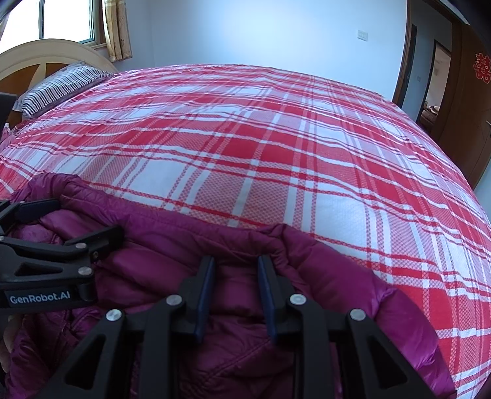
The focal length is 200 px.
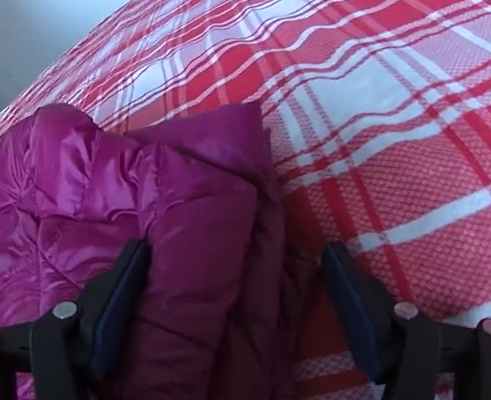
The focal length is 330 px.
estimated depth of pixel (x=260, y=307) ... 104 millimeters.
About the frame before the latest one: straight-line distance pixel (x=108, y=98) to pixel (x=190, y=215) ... 571 millimeters.
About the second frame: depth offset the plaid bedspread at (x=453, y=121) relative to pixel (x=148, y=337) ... 41 millimeters.
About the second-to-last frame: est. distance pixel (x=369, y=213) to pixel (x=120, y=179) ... 240 millimeters.
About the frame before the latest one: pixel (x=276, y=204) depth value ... 158 millimeters.
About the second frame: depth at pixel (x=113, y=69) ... 444 millimeters.
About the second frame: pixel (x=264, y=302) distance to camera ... 106 millimeters.
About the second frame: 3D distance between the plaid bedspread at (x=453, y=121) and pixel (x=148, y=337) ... 149 millimeters.
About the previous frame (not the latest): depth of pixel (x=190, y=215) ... 144 millimeters.
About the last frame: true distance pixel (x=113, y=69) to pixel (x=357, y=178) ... 442 millimeters.
